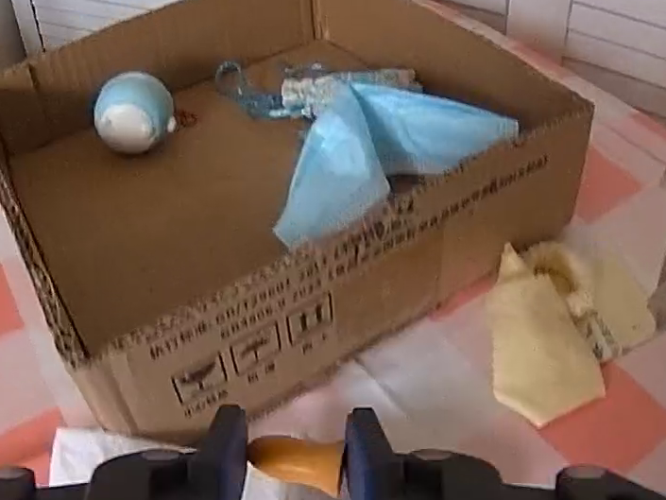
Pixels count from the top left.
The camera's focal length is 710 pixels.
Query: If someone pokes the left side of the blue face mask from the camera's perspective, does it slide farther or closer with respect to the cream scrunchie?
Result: closer
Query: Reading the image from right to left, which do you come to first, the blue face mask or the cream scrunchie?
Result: the cream scrunchie
